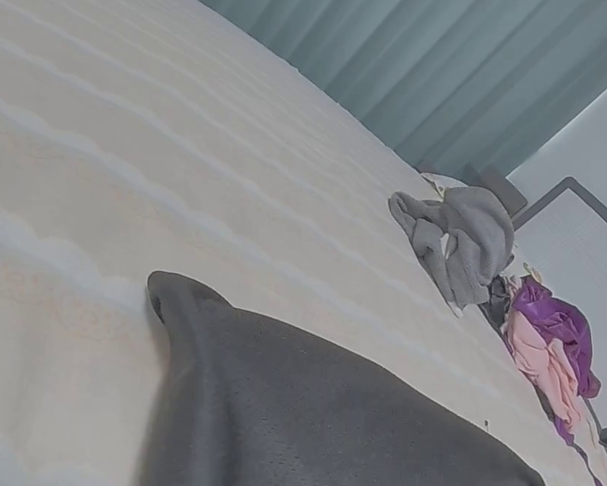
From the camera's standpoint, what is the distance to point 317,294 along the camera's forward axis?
235mm

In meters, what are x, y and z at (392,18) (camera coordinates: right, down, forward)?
(0.359, -0.862, 1.407)

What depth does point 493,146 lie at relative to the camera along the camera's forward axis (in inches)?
68.42

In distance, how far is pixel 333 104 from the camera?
1100 mm

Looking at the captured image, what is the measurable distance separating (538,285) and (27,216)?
29.35 inches

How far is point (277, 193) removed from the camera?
0.990 feet

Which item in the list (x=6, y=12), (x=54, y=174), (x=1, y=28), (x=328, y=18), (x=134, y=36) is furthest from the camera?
(x=328, y=18)

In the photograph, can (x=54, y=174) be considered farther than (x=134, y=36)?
No

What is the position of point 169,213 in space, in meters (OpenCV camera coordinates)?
(-0.067, -0.017, 0.186)

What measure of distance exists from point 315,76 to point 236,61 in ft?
3.236

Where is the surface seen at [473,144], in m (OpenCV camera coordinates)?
(0.780, -0.463, 1.730)

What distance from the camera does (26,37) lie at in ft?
0.712

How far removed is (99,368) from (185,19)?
0.700 metres

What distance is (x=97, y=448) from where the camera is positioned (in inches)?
3.33

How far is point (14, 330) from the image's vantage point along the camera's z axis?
90 mm

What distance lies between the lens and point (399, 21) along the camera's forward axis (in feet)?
4.641

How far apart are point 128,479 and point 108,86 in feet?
0.832

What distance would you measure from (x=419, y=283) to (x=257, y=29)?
132.1cm

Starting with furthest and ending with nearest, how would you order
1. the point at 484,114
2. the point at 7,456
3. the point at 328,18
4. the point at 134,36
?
the point at 484,114 > the point at 328,18 > the point at 134,36 > the point at 7,456

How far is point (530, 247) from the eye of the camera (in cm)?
142.1

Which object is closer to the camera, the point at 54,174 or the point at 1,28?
the point at 54,174

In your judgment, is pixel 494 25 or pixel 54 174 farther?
pixel 494 25

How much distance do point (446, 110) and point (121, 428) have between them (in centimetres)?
179.3
